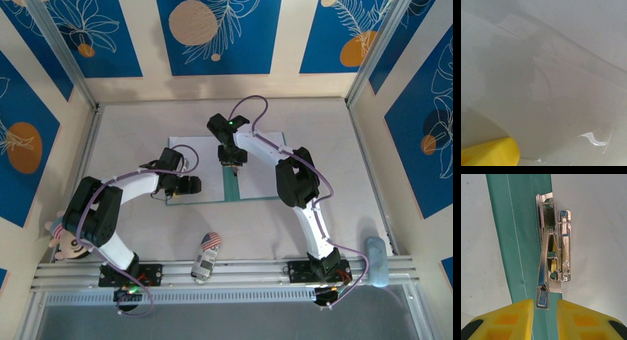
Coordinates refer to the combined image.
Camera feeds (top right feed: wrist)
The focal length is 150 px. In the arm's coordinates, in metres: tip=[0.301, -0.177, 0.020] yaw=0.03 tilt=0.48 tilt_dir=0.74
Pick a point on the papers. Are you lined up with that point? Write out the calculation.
Papers: pixel (558, 104)
Spot straight below the gripper: (566, 140)
Gap right in the image ≈ -0.005 m
Gap up in the image ≈ 0.025 m
Image right, in the arm's axes = (cos(yaw), sin(yaw)) = (cos(0.03), sin(0.03)) = (1.000, 0.030)
Image up, in the arm's axes = (-sin(yaw), cos(yaw)) = (-0.030, 1.000)
Move = gap right × image right + gap up × image up = -0.005 × (1.000, 0.030) + 0.025 × (-0.030, 1.000) = (-0.006, 0.025) m
New position = tip + move = (0.301, -0.177) + (-0.006, 0.025) = (0.295, -0.152) m
Distance to move = √((-0.006)² + 0.025²) = 0.026 m
Lined up (within 0.02 m)? 0.026 ≥ 0.02, so no
